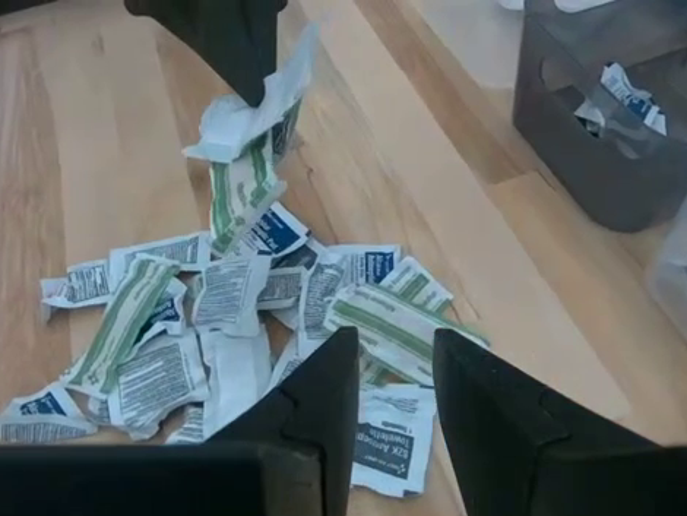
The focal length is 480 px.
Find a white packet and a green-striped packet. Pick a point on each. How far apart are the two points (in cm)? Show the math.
White packet: pixel (398, 404), depth ≈ 22.8 cm
Green-striped packet: pixel (92, 373), depth ≈ 24.7 cm
Gap across the image ≈ 15.9 cm
Depth gap = 24.7 - 22.8 = 1.9 cm
Straight-line distance = √(gap across the image² + depth gap²) = √(15.9² + 1.9²) = 16.0 cm
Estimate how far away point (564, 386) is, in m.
0.233
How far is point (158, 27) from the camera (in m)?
0.419
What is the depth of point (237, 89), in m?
0.177
